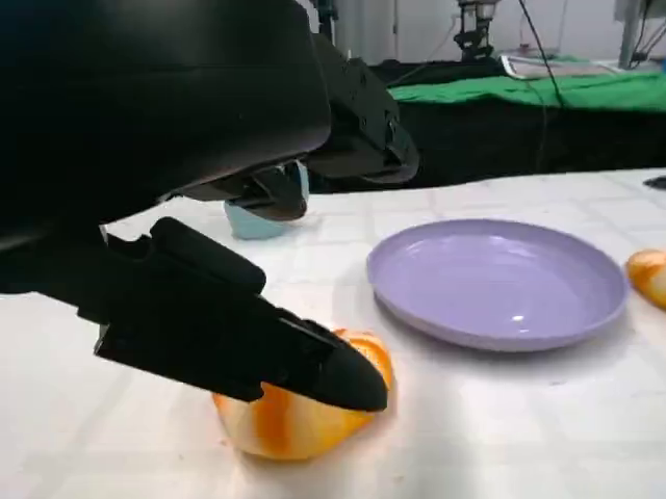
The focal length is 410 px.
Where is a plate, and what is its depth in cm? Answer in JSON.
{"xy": [486, 285], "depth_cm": 35.1}
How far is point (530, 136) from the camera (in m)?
0.83
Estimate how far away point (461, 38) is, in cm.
119.6
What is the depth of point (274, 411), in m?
0.20
